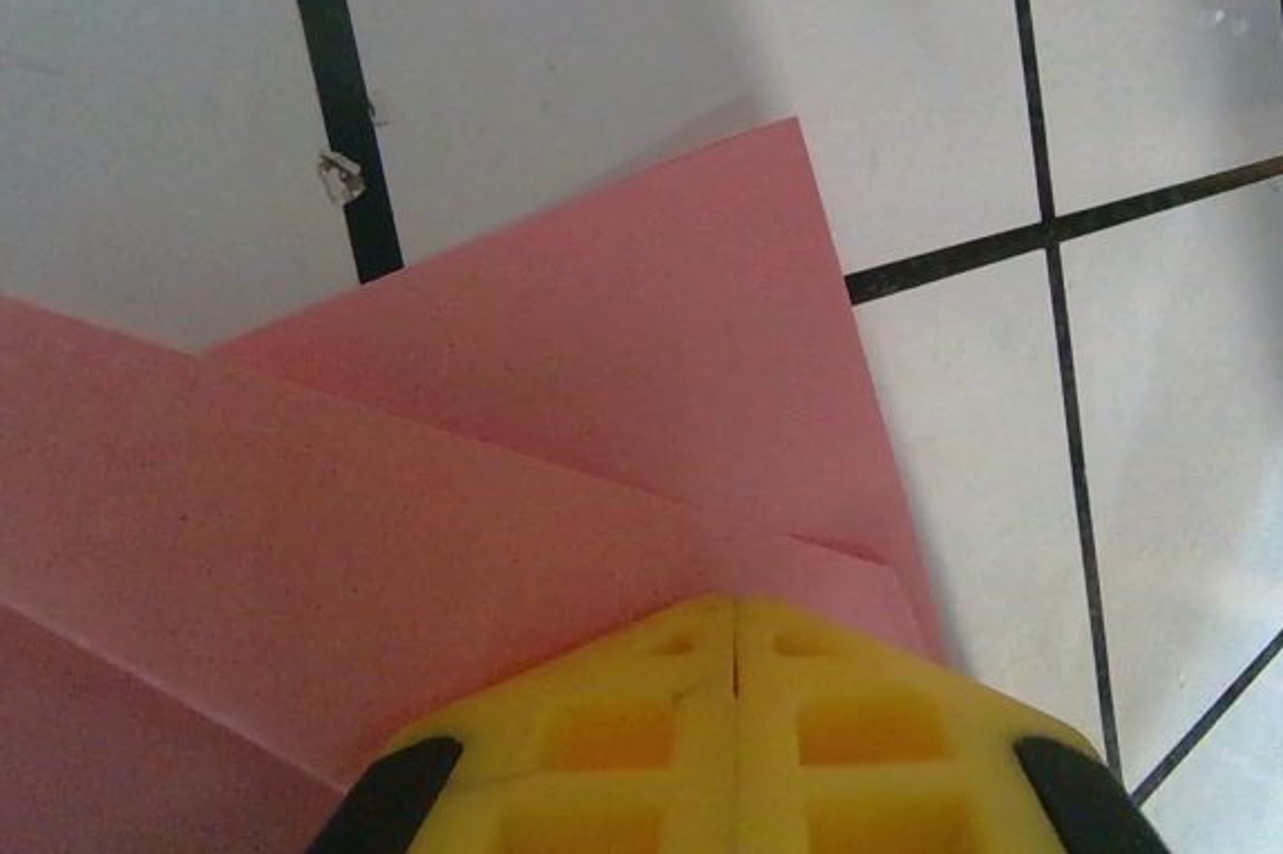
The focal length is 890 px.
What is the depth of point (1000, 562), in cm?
12.8
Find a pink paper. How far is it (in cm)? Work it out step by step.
Pixel: (653, 338)
Edge pixels: (591, 472), (729, 142)
Apparent span = sqrt((729 - 591)**2 + (472 - 142)**2) = 358 px
Real span ~ 3.8 cm
Depth = focal length * real span / apparent span = 890 * 3.8 / 358 = 9.4 cm
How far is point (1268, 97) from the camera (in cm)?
18.4
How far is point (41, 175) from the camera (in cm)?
6.1
